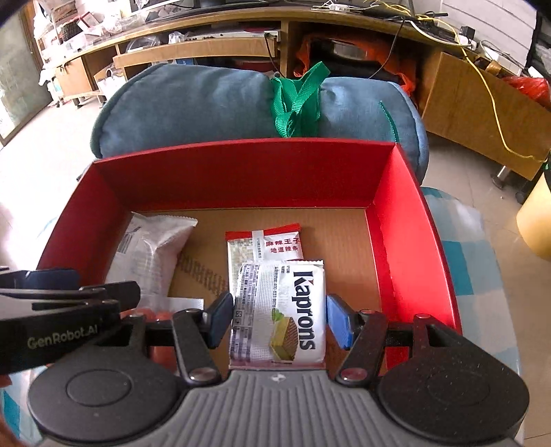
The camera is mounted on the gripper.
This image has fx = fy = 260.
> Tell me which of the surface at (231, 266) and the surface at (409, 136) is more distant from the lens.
the surface at (409, 136)
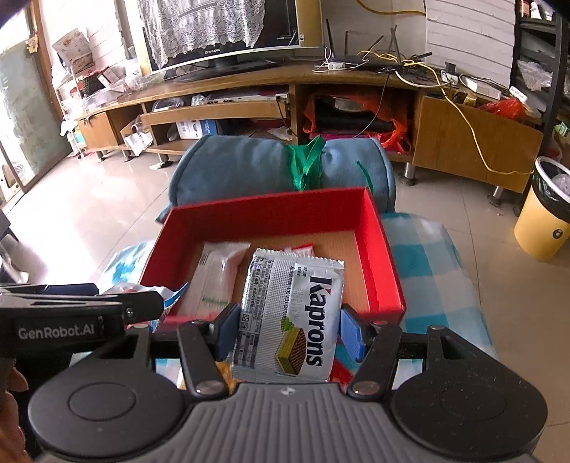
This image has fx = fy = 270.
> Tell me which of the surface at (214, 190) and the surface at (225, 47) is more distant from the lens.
the surface at (225, 47)
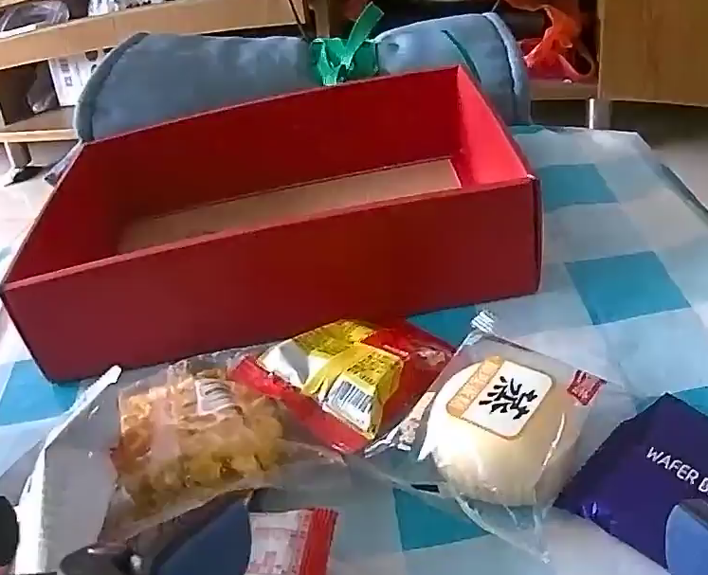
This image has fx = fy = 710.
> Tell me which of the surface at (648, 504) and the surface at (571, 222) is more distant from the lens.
the surface at (571, 222)
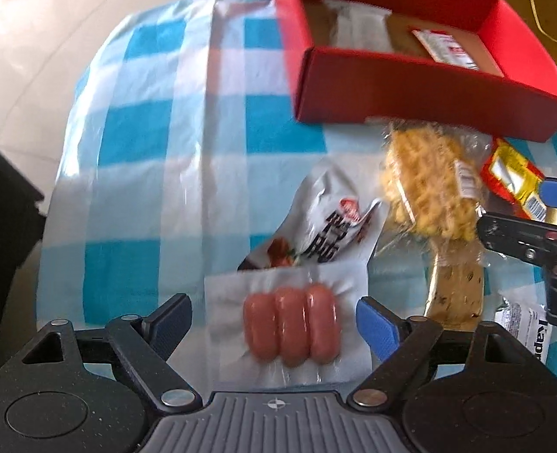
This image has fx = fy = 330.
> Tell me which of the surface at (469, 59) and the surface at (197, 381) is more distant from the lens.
the surface at (469, 59)
